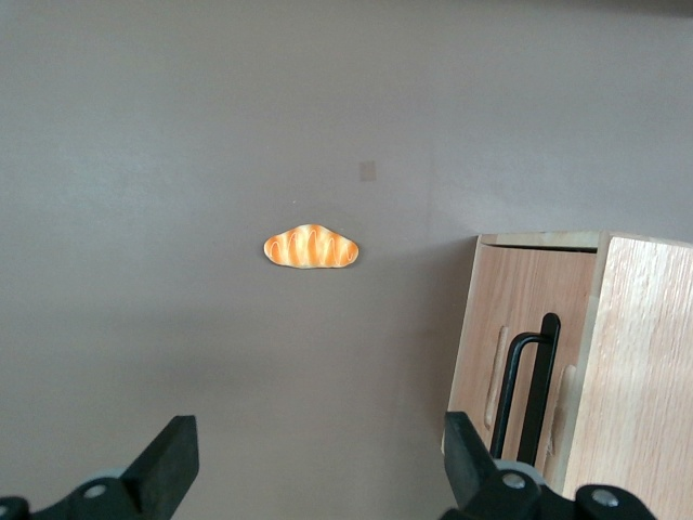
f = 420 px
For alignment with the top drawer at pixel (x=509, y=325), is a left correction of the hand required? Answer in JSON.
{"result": false}
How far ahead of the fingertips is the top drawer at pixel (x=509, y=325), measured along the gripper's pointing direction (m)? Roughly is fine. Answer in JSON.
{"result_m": 0.30}
